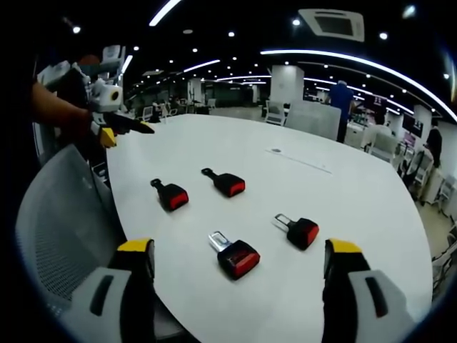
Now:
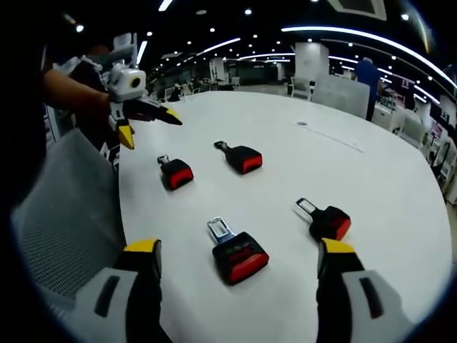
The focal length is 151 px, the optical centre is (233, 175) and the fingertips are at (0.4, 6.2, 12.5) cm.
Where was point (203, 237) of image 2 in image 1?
[205, 247]
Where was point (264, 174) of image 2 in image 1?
[247, 197]
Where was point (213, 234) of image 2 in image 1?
[214, 244]
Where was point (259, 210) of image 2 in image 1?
[246, 224]
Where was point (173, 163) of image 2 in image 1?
[169, 188]
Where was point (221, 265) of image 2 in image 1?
[226, 265]
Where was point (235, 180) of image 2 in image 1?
[224, 202]
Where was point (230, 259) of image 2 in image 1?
[233, 258]
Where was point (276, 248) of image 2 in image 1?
[263, 250]
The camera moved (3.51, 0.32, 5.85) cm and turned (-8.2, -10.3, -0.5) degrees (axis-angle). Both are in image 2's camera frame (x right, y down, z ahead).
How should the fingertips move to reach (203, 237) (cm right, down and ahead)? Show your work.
Same point in image 1: (205, 247)
Lens distortion: small
Corrected for the turn = (205, 247) rotated by (8.2, 10.3, 0.5) degrees = (233, 221)
Shift in x = 233 - 203 = 30 px
Pixels from centre = 233 - 233 = 0 px
Depth = (focal length * move right - pixels from centre * move ahead) / shift = (151 * 3.51 - 0 * 5.85) / 30 = (530.01 - 0) / 30 = 530.01 / 30 = 17.7 cm
Right of the camera ≈ -3.8 cm
Down from the camera ≈ 7.9 cm
From the fingertips = (right, down, depth) - fingertips = (-3.8, 7.9, 17.7) - (0.4, 6.2, 12.5) = (-4.2, 1.7, 5.2) cm
Between the fingers? no
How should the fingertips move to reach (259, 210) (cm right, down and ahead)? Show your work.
Same point in image 1: (246, 224)
Lens distortion: small
Corrected for the turn = (246, 224) rotated by (8.2, 10.3, 0.5) degrees = (273, 202)
Shift in x = 273 - 259 = 14 px
Pixels from centre = 273 - 233 = 40 px
Depth = (focal length * move right - pixels from centre * move ahead) / shift = (151 * 3.51 - 40 * 5.85) / 14 = (530.01 - 234) / 14 = 296.01 / 14 = 21.1 cm
Right of the camera ≈ 3.8 cm
Down from the camera ≈ 5.1 cm
From the fingertips = (right, down, depth) - fingertips = (3.8, 5.1, 21.1) - (0.4, 6.2, 12.5) = (3.4, -1.1, 8.6) cm
Between the fingers? no
